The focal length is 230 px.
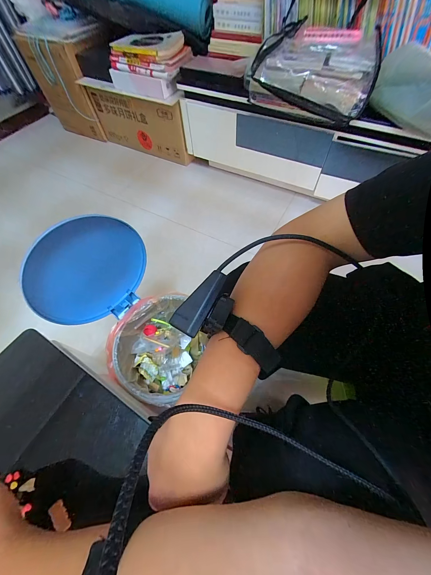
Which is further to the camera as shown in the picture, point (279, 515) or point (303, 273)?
point (303, 273)

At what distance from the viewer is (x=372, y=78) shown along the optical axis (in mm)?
651

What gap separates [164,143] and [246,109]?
49.8 cm

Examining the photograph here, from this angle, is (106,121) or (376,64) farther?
(106,121)

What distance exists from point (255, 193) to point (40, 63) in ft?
4.214

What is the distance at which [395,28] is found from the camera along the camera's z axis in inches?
28.28

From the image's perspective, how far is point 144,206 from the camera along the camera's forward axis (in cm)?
107.9

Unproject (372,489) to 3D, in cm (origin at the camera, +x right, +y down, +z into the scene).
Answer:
(12.0, 15.4, 17.7)

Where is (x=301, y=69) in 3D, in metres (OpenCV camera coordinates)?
(0.264, -0.665, 0.666)

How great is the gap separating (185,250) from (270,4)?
924mm

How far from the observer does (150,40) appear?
911 mm

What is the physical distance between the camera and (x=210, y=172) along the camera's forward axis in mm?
1153

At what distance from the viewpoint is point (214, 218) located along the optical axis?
3.408 feet

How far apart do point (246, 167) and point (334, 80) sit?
0.443m

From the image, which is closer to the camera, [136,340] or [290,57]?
[136,340]

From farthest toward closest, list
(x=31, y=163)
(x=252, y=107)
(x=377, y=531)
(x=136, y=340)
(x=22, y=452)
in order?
1. (x=31, y=163)
2. (x=252, y=107)
3. (x=136, y=340)
4. (x=22, y=452)
5. (x=377, y=531)

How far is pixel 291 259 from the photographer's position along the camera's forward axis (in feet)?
0.795

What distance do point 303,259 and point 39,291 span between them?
424 millimetres

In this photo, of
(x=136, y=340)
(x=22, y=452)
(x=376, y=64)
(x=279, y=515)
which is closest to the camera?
(x=279, y=515)

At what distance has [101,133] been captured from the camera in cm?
130.7

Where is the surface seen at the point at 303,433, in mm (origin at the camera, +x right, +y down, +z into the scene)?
(93, 154, 244)

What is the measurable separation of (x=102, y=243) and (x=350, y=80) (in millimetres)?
849

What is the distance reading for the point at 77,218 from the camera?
0.372 meters
